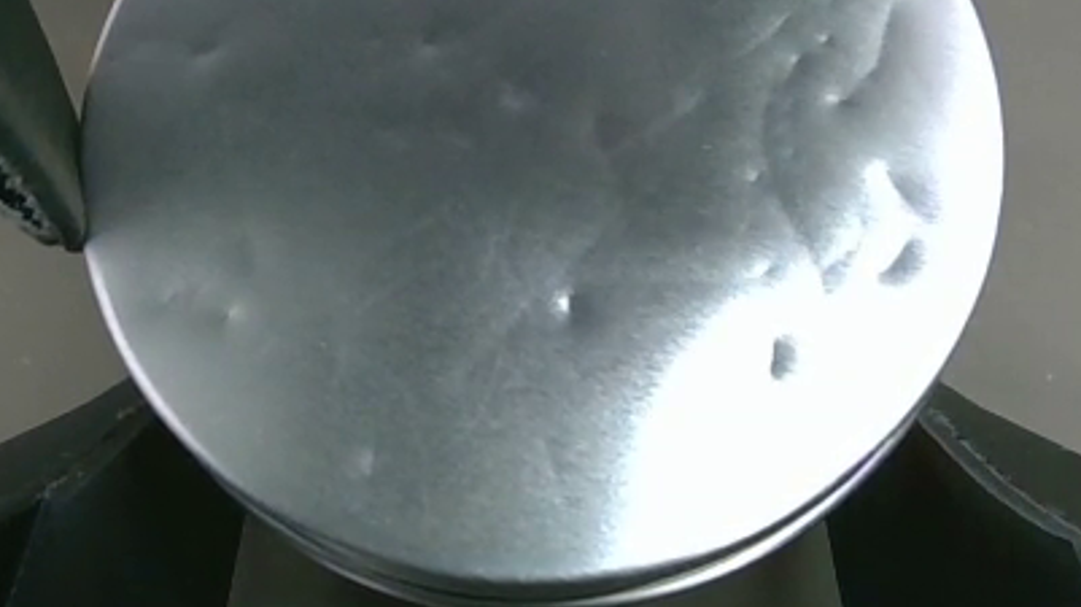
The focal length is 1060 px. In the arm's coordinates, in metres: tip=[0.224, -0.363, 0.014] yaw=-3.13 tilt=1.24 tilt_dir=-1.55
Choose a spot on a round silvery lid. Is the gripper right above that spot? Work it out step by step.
Round silvery lid: pixel (545, 138)
Spot straight below the gripper: (532, 350)
Offset right in the image: about 0.004 m
Offset up in the image: about 0.002 m
Image right, in the arm's axes = (cos(yaw), sin(yaw)) = (cos(-3.13), sin(-3.13)) = (-1.000, -0.012)
Image up, in the arm's axes = (-sin(yaw), cos(yaw)) = (0.012, -1.000)
Move = offset right * image right + offset up * image up = 0.004 * (-1.000, -0.012) + 0.002 * (0.012, -1.000) = (-0.004, -0.002) m
Goal = tip + move = (0.224, -0.363) + (-0.004, -0.002) = (0.220, -0.365) m
Length of the move = sqrt((-0.004)^2 + (-0.002)^2) = 0.004 m
Lined up (within 0.02 m)? 0.004 < 0.02, so yes
